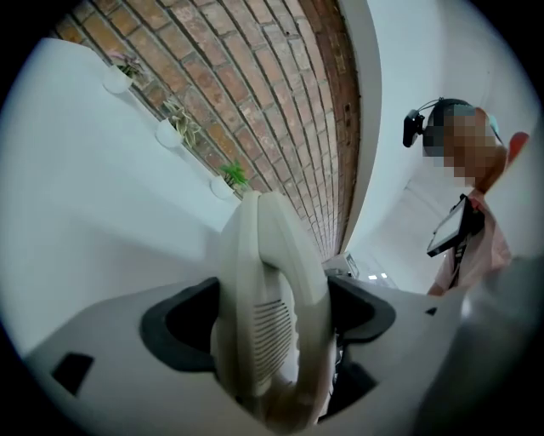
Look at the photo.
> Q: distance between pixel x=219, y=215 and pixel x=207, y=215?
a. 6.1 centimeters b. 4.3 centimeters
b. 4.3 centimeters
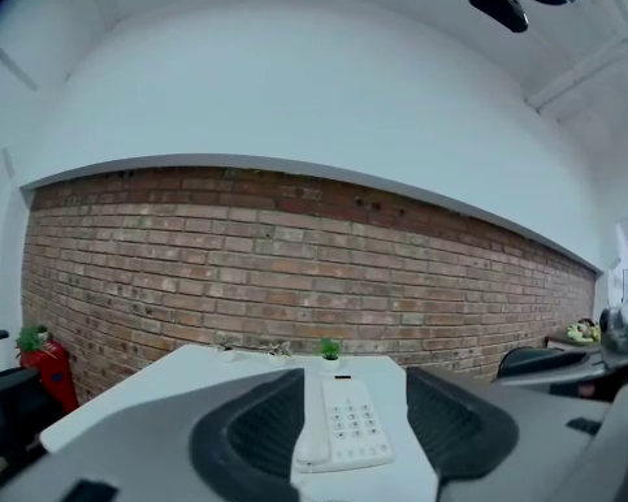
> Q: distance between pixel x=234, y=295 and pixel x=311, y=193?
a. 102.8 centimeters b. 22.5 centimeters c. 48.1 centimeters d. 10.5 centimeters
c. 48.1 centimeters
